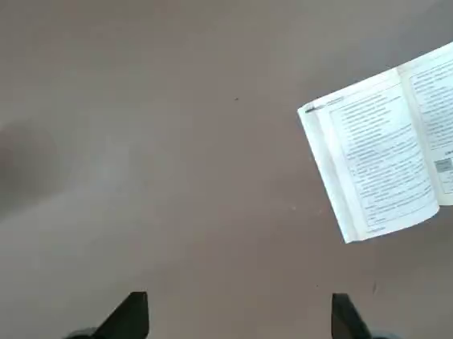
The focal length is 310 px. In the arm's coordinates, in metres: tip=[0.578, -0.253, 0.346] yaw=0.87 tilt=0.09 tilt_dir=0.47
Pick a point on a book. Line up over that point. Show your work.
Book: pixel (413, 140)
Spot straight below the gripper: (239, 193)
Error right in the image ≈ 0.267 m
Error up in the image ≈ 0.082 m
Image right, in the arm's axes = (cos(yaw), sin(yaw)) = (cos(0.87), sin(0.87)) = (0.645, 0.764)
Image up, in the arm's axes = (-sin(yaw), cos(yaw)) = (-0.764, 0.645)
Move = error right × image right + error up × image up = 0.267 × (0.645, 0.764) + 0.082 × (-0.764, 0.645) = (0.110, 0.257) m
Target = tip + move = (0.578, -0.253) + (0.110, 0.257) = (0.688, 0.004) m
Length of the move = √(0.110² + 0.257²) = 0.280 m
Lined up before the move (within 0.02 m)? 0.280 ≥ 0.02, so no
